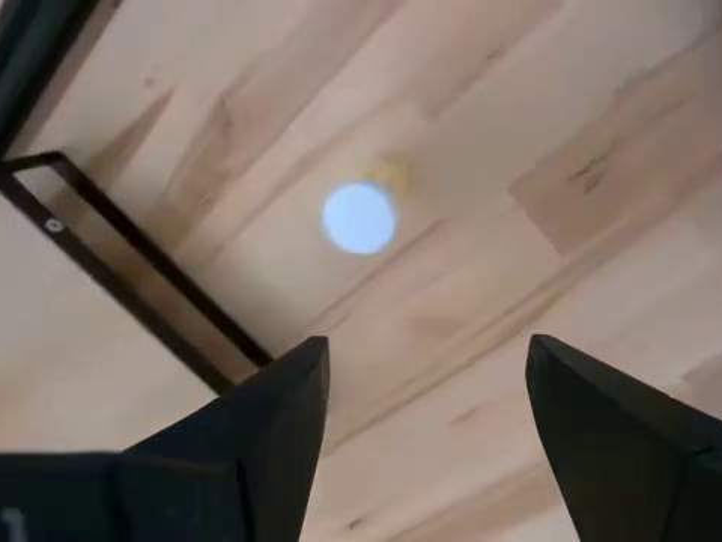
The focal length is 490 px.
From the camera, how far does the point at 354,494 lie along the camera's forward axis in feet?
1.07

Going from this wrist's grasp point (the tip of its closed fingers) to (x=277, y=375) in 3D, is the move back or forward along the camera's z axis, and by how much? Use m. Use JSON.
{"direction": "back", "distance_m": 0.025}

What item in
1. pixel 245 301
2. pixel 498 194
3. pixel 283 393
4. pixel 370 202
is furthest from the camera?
pixel 245 301

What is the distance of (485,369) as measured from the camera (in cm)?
26.4

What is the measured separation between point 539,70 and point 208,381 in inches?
8.50

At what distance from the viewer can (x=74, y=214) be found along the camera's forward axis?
27.2cm

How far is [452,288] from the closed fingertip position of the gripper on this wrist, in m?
0.14

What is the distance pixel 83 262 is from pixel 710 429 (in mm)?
259

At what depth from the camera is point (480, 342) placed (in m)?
0.26

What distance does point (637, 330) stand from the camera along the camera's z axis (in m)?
0.23

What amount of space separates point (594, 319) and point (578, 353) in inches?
6.50

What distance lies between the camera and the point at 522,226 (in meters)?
0.23

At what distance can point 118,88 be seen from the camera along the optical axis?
24.5 centimetres

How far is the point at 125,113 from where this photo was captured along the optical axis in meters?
0.25

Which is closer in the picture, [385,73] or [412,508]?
[385,73]

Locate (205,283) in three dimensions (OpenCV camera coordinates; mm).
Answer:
(-89, 7, 282)

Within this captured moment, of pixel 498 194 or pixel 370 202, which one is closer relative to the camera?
pixel 370 202

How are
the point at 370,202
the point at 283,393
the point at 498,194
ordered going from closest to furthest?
the point at 283,393 < the point at 370,202 < the point at 498,194

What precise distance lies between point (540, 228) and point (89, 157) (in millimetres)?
236

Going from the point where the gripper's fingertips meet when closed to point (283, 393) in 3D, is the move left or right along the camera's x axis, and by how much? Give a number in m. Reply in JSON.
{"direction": "left", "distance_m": 0.027}

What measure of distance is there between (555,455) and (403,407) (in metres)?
0.20

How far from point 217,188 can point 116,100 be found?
6.5 centimetres

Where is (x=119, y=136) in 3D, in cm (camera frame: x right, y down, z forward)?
(-12.4, -7.0, 25.6)

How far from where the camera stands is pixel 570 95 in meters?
0.20

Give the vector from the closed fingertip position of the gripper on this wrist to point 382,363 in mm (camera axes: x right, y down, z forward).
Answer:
(-3, 34, 169)

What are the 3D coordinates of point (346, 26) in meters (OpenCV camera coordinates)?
(-0.006, -0.106, 0.211)

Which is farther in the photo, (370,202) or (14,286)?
(14,286)
